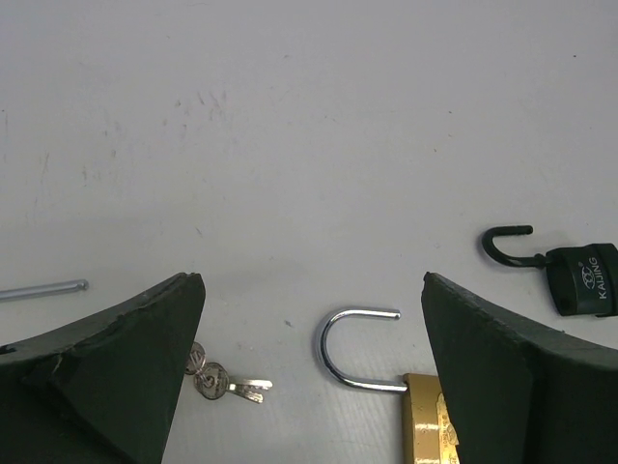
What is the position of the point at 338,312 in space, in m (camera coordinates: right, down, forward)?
(0.020, 0.053, 0.263)

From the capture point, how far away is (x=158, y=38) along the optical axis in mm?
348

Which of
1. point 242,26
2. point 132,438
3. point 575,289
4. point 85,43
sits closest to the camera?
point 132,438

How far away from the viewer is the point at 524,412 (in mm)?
76

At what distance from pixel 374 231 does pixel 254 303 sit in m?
0.11

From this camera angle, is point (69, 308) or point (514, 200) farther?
point (514, 200)

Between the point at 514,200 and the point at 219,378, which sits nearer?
the point at 219,378

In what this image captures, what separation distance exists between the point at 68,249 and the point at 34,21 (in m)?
0.23

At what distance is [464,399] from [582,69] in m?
0.50

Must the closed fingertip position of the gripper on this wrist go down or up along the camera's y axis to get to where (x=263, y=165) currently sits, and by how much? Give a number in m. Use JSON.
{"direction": "up", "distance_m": 0.075}

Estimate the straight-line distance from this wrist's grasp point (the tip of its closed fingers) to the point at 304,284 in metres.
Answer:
0.12

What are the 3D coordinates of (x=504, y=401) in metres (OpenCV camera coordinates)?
(0.044, 0.037, 0.084)

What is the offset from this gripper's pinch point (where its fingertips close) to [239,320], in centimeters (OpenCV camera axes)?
(-4.6, 3.8, 10.2)

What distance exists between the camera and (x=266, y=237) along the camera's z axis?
0.919 feet

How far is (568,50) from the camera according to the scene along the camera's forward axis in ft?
1.49

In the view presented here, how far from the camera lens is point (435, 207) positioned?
1.045 ft

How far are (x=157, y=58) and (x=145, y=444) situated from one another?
1.089ft

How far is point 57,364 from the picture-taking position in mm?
67

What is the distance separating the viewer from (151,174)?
28.6 centimetres

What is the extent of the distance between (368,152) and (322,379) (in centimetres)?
19.2

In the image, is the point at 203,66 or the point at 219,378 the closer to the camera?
the point at 219,378

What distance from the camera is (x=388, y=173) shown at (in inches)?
12.80

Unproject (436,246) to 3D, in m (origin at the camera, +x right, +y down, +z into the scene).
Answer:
(0.102, 0.008, 0.302)

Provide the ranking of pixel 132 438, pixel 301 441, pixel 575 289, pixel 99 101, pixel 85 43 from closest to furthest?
pixel 132 438
pixel 301 441
pixel 575 289
pixel 99 101
pixel 85 43

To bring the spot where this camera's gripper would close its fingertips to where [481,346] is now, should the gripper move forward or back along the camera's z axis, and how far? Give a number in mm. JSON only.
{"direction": "back", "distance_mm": 54}

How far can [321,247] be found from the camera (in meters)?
0.28

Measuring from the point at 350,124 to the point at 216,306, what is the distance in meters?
0.20
